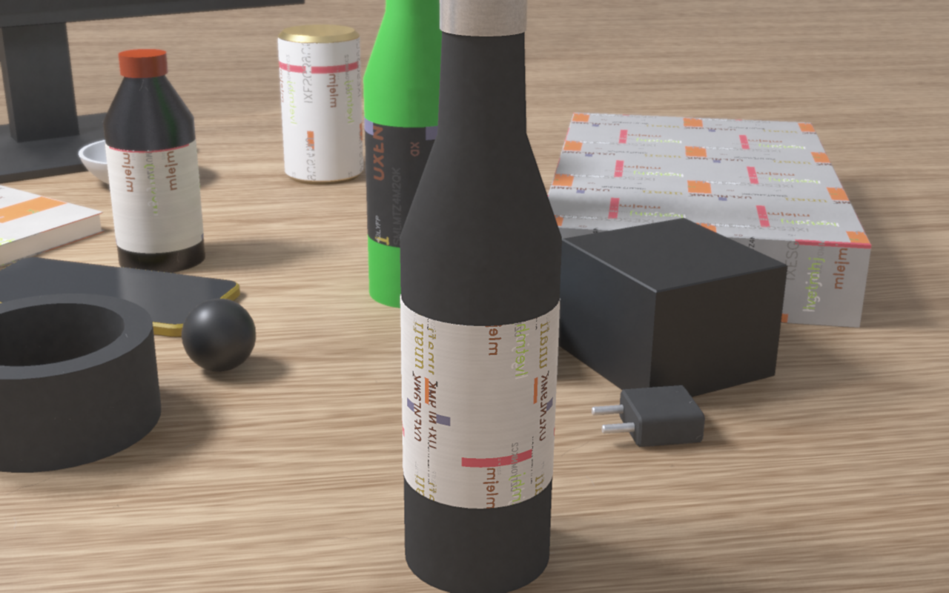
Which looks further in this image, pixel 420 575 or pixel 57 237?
pixel 57 237

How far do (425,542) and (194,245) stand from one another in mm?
392

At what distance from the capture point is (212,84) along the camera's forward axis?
1.331m

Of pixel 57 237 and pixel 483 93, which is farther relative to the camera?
pixel 57 237

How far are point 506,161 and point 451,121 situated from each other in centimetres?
2.3

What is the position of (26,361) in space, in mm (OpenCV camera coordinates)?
(-233, 34, 608)

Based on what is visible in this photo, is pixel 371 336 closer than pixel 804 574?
No

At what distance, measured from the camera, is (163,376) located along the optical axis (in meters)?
0.634

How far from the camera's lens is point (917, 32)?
5.626 feet

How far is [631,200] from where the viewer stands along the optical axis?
0.757 m

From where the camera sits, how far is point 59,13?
40.25 inches

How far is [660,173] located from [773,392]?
0.780 feet

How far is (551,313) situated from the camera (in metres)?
0.429

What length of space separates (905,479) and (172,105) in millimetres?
492

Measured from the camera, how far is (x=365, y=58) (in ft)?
4.883

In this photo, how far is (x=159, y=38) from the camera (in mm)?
1604

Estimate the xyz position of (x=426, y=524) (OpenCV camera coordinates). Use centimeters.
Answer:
(-1.9, 8.8, 45.4)

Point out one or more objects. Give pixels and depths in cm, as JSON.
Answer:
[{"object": "bottle", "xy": [153, 168], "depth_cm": 75.0}, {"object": "charger", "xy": [656, 416], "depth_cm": 56.2}]
